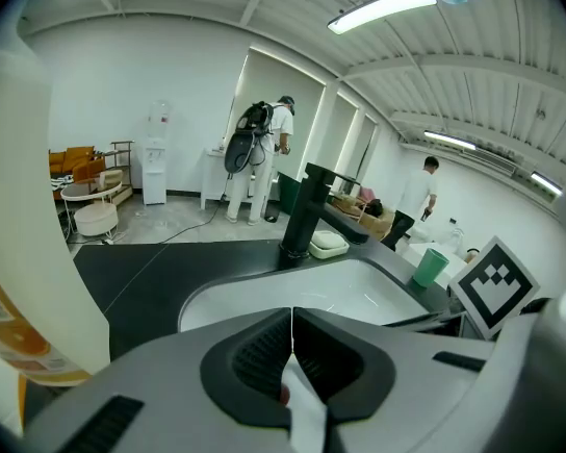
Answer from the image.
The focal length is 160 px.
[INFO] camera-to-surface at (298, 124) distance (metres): 2.86
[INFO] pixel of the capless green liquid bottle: Not in frame.
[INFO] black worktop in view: True.
